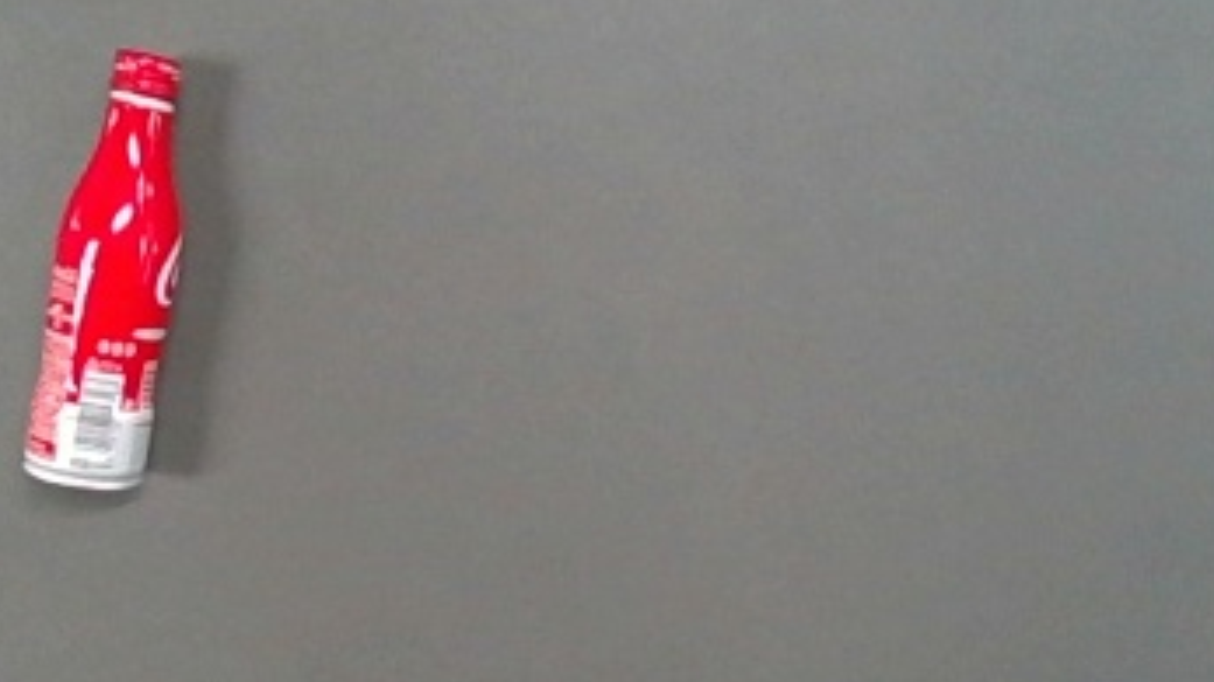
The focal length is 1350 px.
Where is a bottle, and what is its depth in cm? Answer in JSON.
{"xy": [117, 257], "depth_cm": 58.2}
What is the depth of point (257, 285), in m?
0.62
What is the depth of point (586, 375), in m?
0.62
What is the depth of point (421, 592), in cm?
63.9
